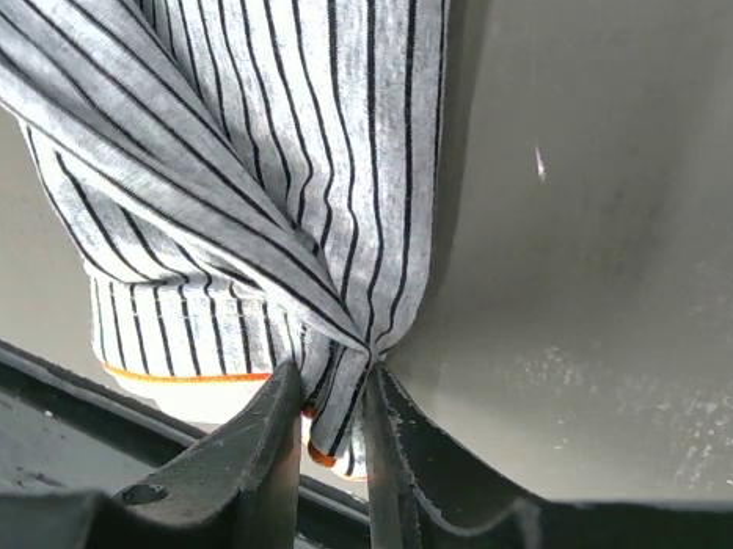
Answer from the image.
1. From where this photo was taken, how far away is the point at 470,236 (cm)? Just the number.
12.2
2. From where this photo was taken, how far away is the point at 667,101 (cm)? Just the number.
9.3
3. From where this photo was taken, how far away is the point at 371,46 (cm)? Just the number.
10.1
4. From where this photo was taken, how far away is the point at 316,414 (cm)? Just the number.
13.8
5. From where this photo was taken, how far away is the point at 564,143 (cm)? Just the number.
10.4
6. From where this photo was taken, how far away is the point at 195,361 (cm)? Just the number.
14.3
